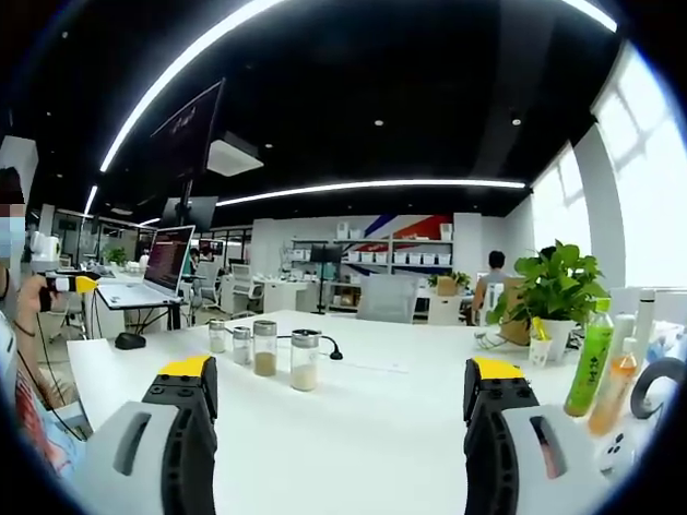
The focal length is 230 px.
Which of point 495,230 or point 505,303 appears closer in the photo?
point 505,303

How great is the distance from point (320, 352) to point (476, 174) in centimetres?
382.3

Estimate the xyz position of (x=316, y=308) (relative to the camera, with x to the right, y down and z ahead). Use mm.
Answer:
(-532, 992, 4414)

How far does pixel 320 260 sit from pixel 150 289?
3.531m

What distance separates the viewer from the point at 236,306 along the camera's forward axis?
3680 millimetres

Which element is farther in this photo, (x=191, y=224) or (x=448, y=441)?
(x=191, y=224)

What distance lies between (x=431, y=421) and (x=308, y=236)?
5.389m

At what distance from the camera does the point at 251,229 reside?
5.413 meters

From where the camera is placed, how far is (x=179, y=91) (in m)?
1.453

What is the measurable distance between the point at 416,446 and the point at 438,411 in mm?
110

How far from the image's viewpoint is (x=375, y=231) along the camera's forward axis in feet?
17.400

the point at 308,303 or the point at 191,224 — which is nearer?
the point at 191,224

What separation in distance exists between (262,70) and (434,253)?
15.021ft

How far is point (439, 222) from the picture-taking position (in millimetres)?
4885

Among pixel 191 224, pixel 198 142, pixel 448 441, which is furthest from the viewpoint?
pixel 191 224

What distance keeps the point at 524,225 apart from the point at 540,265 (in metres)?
4.060

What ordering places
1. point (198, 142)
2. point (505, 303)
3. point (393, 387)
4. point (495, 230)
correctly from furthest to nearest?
point (495, 230)
point (505, 303)
point (198, 142)
point (393, 387)

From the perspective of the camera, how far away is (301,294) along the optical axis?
400.1cm

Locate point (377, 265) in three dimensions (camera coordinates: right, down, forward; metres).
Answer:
(0.764, 0.185, 5.182)

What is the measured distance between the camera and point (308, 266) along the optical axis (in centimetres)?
534.7

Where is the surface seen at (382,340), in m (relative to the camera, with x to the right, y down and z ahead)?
(0.143, 0.304, 0.793)

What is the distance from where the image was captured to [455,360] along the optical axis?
564 millimetres

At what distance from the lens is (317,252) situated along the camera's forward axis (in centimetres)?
416.8
